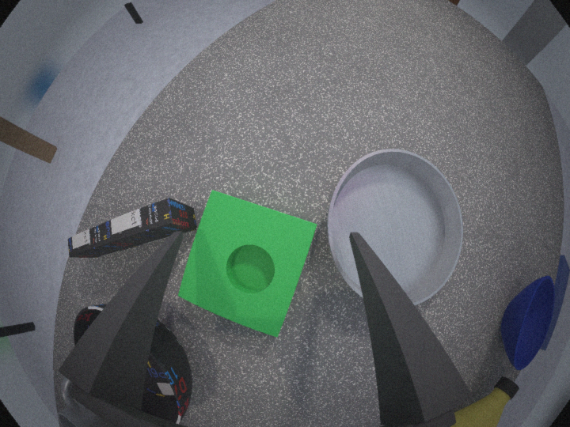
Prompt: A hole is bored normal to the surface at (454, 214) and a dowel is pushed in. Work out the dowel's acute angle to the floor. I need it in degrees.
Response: ~7 degrees

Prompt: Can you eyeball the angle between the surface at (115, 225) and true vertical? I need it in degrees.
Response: ~90 degrees

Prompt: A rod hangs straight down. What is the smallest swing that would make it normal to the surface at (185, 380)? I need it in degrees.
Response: ~80 degrees

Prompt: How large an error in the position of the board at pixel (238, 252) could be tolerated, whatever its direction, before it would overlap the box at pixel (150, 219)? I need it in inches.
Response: ~0.3 inches

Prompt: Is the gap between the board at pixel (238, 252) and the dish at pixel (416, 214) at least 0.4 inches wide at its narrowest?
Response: No

